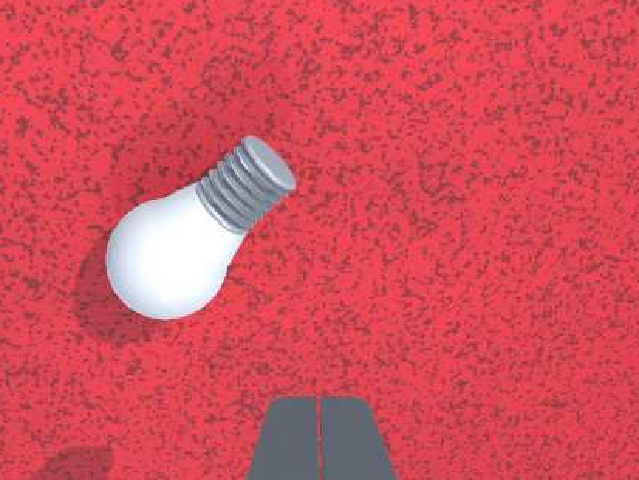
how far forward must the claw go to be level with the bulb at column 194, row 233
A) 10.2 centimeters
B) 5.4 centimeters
B
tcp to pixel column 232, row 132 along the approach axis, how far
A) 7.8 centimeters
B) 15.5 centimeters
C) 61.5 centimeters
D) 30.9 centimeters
A
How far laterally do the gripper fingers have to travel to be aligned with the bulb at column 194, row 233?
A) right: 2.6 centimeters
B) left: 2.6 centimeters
B
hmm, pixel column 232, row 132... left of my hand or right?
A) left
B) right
A
